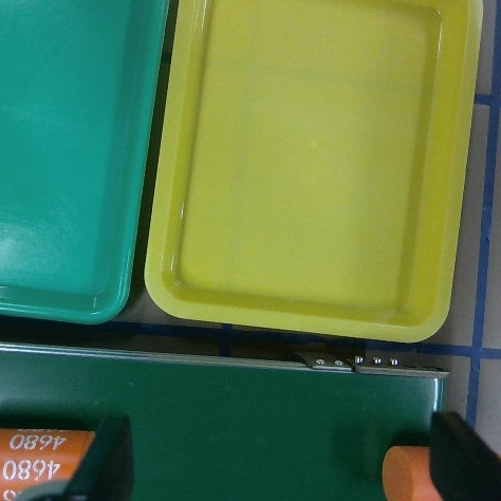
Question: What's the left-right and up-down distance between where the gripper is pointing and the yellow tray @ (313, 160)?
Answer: 2.1in to the right and 4.1in up

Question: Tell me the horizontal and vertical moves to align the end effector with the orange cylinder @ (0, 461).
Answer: 6.9in to the left and 4.1in down

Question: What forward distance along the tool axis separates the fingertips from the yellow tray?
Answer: 11.6in

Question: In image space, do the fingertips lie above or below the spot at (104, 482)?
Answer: above

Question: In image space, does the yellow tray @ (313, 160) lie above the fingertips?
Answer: yes

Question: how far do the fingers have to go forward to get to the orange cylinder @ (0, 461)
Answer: 6.3in

